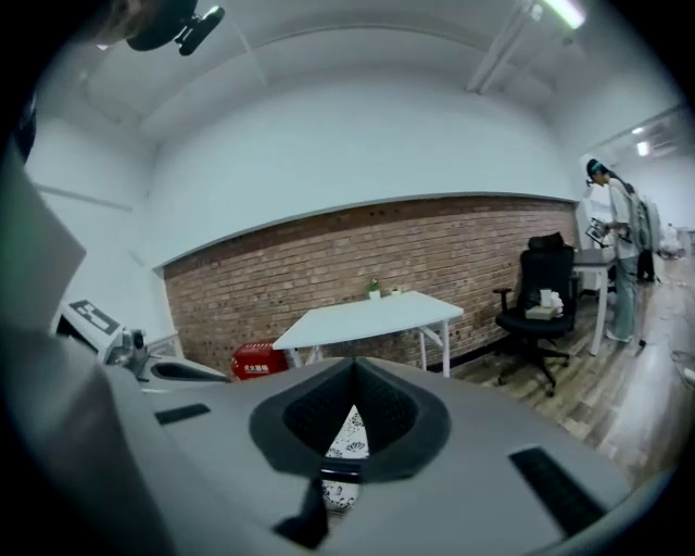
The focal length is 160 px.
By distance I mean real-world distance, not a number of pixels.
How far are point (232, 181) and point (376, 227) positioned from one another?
121.4cm

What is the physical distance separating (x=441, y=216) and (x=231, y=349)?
2169mm

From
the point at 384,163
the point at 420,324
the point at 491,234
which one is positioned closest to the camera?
the point at 420,324

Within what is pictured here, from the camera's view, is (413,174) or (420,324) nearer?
(420,324)

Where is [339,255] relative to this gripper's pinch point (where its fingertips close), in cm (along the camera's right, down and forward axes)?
(-8.7, -19.4, 108.9)

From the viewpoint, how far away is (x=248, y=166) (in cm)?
103.4

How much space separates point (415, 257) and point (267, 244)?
1.153 metres

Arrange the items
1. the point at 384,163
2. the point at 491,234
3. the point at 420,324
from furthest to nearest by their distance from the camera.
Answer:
the point at 491,234 → the point at 384,163 → the point at 420,324

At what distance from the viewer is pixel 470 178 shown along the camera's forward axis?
3.376 feet

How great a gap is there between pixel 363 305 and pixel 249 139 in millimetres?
1662

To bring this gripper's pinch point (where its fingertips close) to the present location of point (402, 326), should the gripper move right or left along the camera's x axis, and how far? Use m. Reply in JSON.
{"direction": "right", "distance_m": 0.210}

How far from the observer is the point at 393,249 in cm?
118.7

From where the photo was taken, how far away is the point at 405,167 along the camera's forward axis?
3.396 ft

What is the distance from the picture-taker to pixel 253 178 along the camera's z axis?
3.410 ft

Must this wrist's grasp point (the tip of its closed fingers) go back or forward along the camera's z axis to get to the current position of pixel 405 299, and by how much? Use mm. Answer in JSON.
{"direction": "forward", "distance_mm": 903}

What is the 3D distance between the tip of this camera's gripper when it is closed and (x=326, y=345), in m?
1.244

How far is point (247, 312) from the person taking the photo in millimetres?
1226

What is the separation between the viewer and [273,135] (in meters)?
1.023

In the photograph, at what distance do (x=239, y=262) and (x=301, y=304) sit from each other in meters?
0.647

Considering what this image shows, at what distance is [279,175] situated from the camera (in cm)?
103.9

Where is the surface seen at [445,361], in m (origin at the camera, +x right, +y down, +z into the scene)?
(0.477, 0.441, 0.712)

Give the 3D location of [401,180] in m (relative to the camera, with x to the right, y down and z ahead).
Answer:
(0.347, -0.665, 1.038)

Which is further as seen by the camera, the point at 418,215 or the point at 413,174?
the point at 418,215

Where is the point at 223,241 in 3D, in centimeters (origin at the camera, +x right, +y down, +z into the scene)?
(-113.4, -29.2, 120.6)

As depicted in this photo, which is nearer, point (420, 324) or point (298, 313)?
point (420, 324)

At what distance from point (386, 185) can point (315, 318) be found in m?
0.999

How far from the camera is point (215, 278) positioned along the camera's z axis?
1220mm
